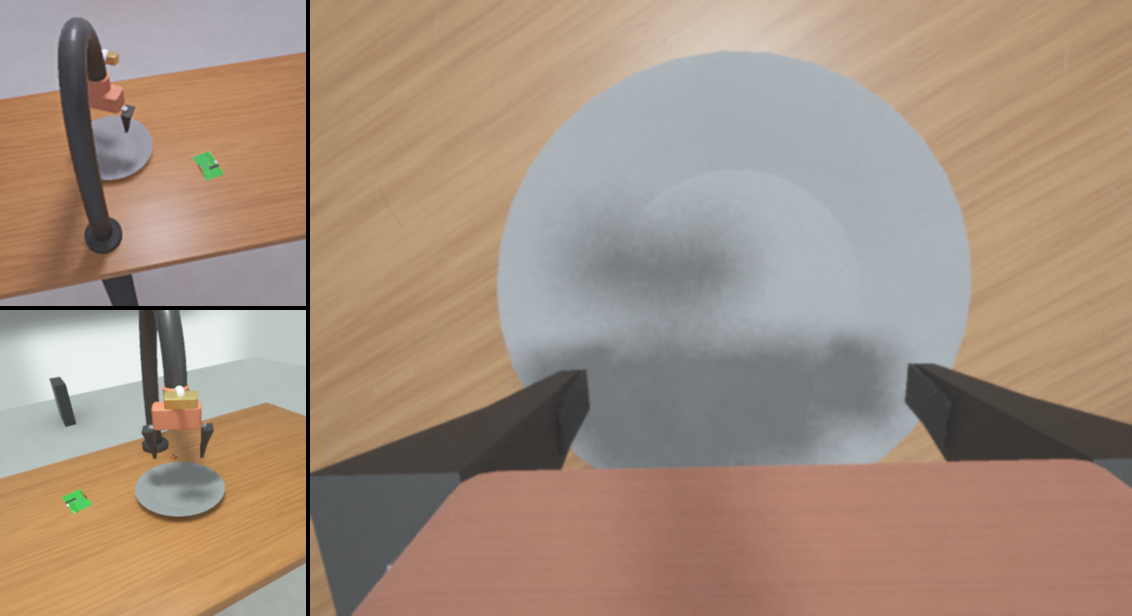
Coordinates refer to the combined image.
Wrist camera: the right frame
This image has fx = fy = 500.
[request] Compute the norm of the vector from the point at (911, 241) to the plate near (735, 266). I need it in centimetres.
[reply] Around 8.6 centimetres.
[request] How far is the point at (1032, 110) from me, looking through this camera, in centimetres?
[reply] Estimated at 24.1 centimetres.
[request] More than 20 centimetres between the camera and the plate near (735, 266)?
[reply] Yep.
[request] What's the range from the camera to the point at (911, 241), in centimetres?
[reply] It's about 24.3 centimetres away.
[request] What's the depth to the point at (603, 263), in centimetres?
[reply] 25.1 centimetres.
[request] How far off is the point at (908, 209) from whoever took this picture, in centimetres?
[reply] I'd say 23.7 centimetres.
